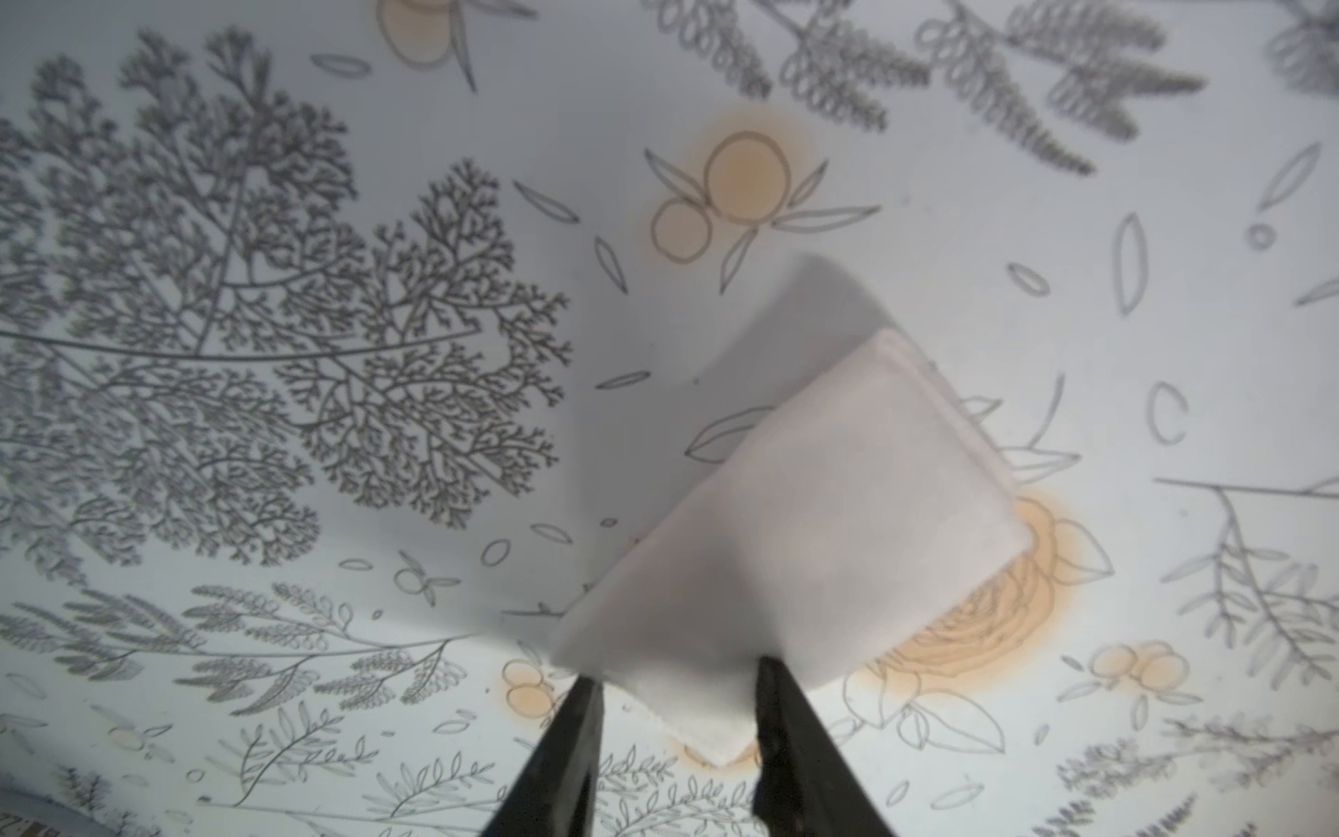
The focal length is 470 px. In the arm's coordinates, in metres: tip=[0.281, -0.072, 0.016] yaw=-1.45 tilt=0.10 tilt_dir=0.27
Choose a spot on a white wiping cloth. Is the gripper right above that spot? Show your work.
White wiping cloth: at (853, 521)
Going straight down, the gripper lands at: (676, 671)
Gap right in the picture ≈ 0.032 m
Gap up in the picture ≈ 0.036 m
Picture right, in the arm's axes = (cos(yaw), sin(yaw)) = (cos(-1.45), sin(-1.45)) = (0.121, -0.993)
Picture up, in the arm's axes = (-sin(yaw), cos(yaw)) = (0.993, 0.121)
Move = gap right · picture right + gap up · picture up = 0.032 · (0.121, -0.993) + 0.036 · (0.993, 0.121) = (0.040, -0.027) m
New position = tip + move = (0.281, -0.072) + (0.040, -0.027) = (0.321, -0.099) m
Length of the move = √(0.040² + (-0.027)²) = 0.048 m
Lined up (within 0.02 m)? 0.048 ≥ 0.02, so no
